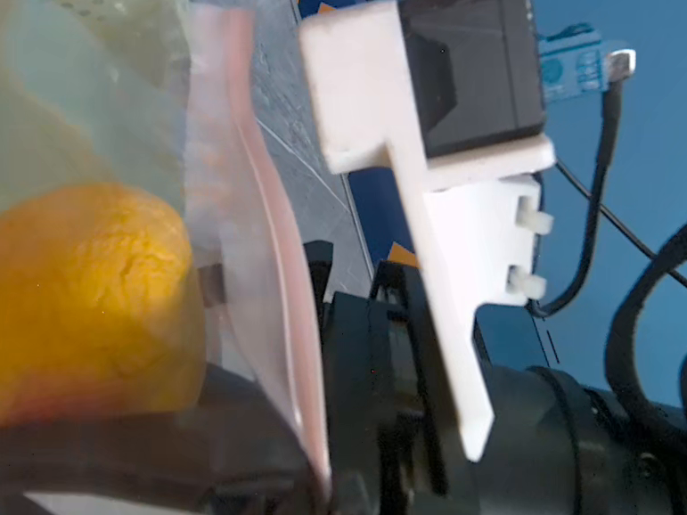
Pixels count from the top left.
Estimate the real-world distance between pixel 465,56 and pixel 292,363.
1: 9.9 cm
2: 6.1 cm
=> 2: 6.1 cm
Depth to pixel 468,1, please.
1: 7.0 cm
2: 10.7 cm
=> 2: 10.7 cm
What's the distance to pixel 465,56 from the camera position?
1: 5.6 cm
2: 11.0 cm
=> 2: 11.0 cm
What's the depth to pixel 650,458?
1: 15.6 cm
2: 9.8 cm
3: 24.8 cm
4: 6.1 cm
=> 1: 15.6 cm
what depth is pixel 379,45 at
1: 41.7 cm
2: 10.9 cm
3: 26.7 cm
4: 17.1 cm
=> 2: 10.9 cm
